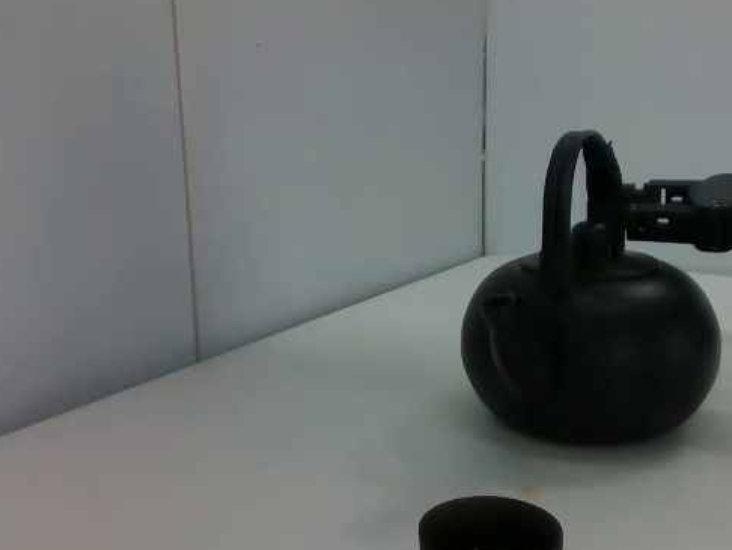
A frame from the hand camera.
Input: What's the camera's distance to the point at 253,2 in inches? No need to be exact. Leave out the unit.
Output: 25
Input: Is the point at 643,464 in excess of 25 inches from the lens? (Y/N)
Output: N
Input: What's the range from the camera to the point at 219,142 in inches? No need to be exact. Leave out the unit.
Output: 25
